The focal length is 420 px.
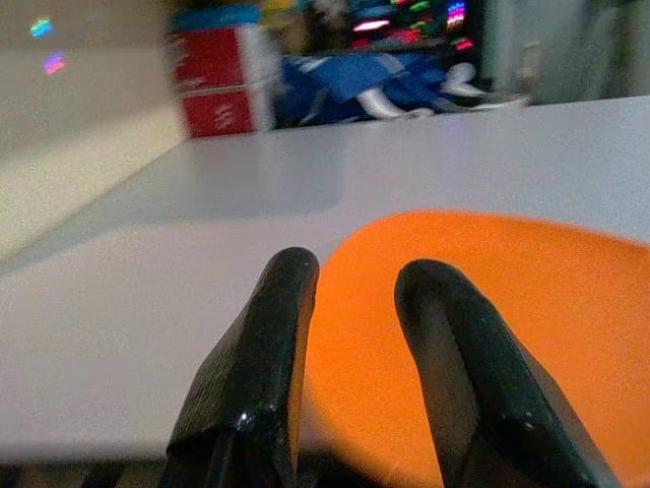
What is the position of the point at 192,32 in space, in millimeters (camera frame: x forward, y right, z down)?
(811, -264, -418)

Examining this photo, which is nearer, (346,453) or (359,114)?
(346,453)

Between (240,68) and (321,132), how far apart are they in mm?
216

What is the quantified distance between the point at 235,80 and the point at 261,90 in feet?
0.25

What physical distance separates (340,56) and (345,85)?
0.267 feet

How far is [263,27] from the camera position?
943 millimetres

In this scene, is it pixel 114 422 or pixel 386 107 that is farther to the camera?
pixel 386 107

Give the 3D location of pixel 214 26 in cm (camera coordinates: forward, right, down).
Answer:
(80.8, -21.9, -42.6)

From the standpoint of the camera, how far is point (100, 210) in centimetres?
51.3

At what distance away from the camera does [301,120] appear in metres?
0.94

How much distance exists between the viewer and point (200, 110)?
851 mm

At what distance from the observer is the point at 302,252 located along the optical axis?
9.7cm

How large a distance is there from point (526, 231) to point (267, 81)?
2.545 feet

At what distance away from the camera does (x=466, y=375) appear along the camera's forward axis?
0.208 ft

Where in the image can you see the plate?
(538, 295)

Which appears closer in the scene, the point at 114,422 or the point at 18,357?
the point at 114,422

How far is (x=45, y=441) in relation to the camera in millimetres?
205

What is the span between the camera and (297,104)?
3.042 ft
